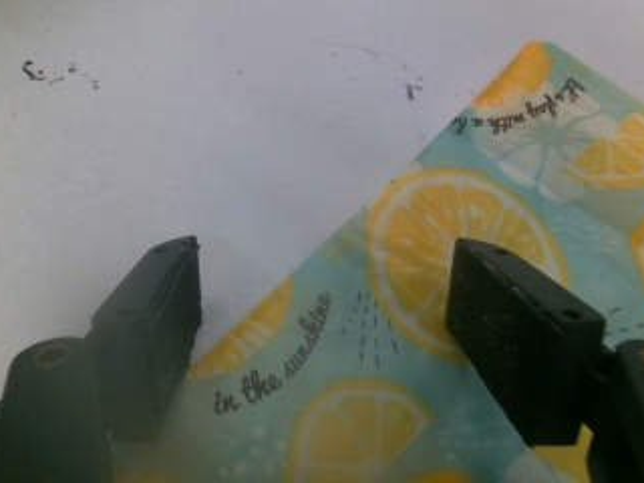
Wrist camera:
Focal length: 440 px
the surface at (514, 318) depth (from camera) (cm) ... 7.3
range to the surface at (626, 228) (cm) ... 12.4
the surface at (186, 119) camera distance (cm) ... 13.6
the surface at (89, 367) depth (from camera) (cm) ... 5.8
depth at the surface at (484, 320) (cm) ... 8.1
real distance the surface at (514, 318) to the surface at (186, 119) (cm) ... 11.0
